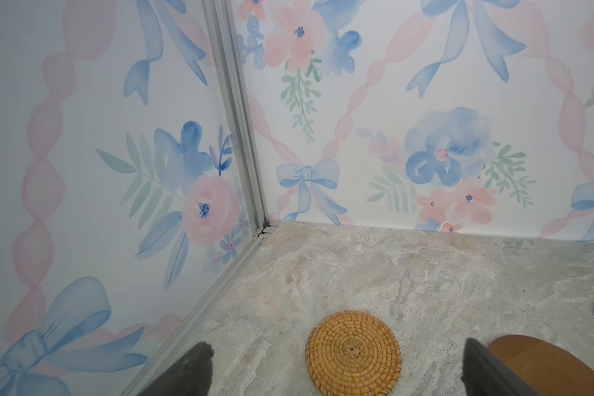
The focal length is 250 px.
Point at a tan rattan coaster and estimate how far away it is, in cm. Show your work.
Location: (354, 355)
Endpoints: (318, 387), (389, 329)
Size in the image = sqrt((389 - 318)**2 + (387 - 329)**2) = 92 px
Actual size ~ 10.3 cm
Distance = focal length * actual size / size in the image = 250 * 10.3 / 92 = 28.0 cm
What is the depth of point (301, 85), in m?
0.464
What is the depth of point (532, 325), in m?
0.304
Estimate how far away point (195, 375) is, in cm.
8.2
